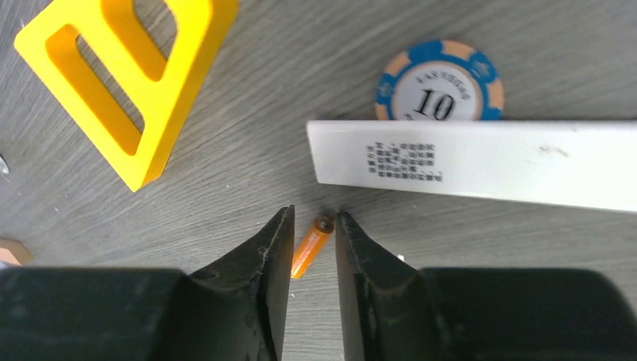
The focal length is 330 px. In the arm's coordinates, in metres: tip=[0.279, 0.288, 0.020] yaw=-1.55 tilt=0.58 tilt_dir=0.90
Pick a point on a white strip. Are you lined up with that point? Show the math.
White strip: at (563, 163)
Spot straight below the gripper: (319, 211)
Offset right in the picture ≈ 0.084 m
Offset up in the picture ≈ 0.044 m
Picture right, in the arm's axes = (cos(yaw), sin(yaw)) = (cos(-1.55), sin(-1.55)) = (0.021, -1.000)
Picture up, in the arm's axes = (-sin(yaw), cos(yaw)) = (1.000, 0.021)
Move = offset right × picture right + offset up × picture up = 0.084 × (0.021, -1.000) + 0.044 × (1.000, 0.021) = (0.046, -0.083) m
New position = tip + move = (0.279, 0.288) + (0.046, -0.083) = (0.325, 0.205) m
Length of the move = √(0.046² + (-0.083)²) = 0.095 m
Lined up (within 0.02 m)? 0.095 ≥ 0.02, so no
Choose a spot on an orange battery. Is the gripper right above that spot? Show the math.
Orange battery: at (317, 236)
Spot straight below the gripper: (319, 211)
Offset right in the picture ≈ 0.003 m
Offset up in the picture ≈ -0.009 m
Picture right, in the arm's axes = (cos(yaw), sin(yaw)) = (cos(-1.55), sin(-1.55)) = (0.021, -1.000)
Picture up, in the arm's axes = (-sin(yaw), cos(yaw)) = (1.000, 0.021)
Move = offset right × picture right + offset up × picture up = 0.003 × (0.021, -1.000) + (-0.009) × (1.000, 0.021) = (-0.009, -0.003) m
New position = tip + move = (0.279, 0.288) + (-0.009, -0.003) = (0.270, 0.285) m
Length of the move = √((-0.009)² + (-0.003)²) = 0.009 m
Lined up (within 0.02 m)? 0.009 < 0.02, so yes
